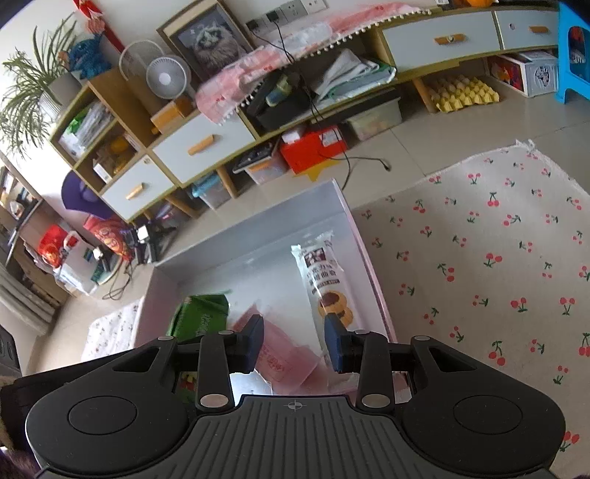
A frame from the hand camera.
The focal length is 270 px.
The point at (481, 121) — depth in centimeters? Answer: Roughly 72.4 cm.
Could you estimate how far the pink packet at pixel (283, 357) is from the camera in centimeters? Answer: Roughly 19.1 cm.
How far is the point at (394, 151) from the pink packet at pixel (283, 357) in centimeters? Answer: Roughly 83.9 cm.
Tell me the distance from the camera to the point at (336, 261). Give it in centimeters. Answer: Roughly 23.0 cm.
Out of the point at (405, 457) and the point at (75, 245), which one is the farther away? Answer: The point at (75, 245).
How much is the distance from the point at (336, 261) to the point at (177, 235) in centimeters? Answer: Roughly 116.3 cm.
